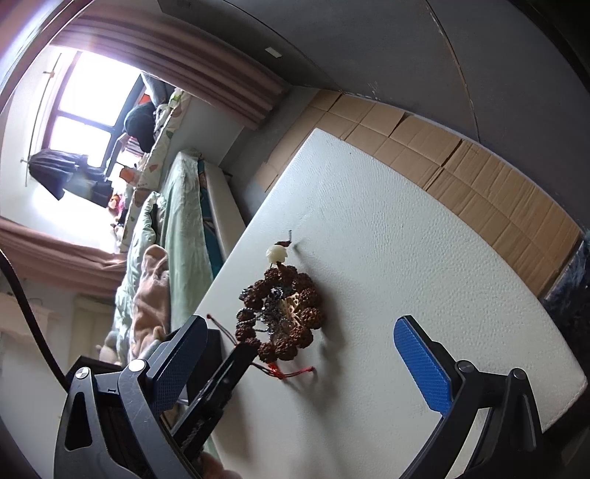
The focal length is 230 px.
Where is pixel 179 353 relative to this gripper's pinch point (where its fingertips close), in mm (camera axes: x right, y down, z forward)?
(-51, 6, -49)

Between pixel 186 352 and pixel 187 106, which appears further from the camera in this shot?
pixel 187 106

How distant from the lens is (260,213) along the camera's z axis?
29.8cm

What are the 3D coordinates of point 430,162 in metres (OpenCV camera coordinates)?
(0.396, -0.273, 0.559)

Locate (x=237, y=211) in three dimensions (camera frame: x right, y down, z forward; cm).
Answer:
(-30.6, -21.3, 110.6)

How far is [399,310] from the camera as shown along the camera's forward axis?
14.1cm

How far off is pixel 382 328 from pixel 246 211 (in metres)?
1.212

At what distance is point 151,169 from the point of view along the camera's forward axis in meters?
1.365

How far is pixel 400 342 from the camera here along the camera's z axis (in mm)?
99

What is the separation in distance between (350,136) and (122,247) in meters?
2.070

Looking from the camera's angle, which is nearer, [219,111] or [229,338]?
[229,338]

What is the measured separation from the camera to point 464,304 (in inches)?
4.26

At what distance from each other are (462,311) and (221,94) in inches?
61.92

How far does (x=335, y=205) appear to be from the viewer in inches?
8.07

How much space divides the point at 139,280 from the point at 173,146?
106.2cm

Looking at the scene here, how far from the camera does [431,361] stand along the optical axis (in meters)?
0.069

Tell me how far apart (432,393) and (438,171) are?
2.161ft

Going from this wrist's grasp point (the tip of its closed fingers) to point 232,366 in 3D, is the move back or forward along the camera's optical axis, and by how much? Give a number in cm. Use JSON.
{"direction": "forward", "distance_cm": 2.6}

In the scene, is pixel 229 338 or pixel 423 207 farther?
pixel 229 338

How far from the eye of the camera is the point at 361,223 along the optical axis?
18.0cm

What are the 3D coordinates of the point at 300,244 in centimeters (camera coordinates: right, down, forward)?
(0.2, -0.9, 22.9)

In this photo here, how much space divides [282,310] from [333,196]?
11.5 centimetres

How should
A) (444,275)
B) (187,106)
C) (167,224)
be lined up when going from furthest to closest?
1. (187,106)
2. (167,224)
3. (444,275)

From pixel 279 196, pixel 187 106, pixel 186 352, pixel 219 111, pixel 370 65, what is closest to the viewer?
pixel 186 352

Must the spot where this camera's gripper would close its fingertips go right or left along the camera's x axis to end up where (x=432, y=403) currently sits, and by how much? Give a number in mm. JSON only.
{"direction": "right", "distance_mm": 51}

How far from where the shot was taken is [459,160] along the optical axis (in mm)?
489

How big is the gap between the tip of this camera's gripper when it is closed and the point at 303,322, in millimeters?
53
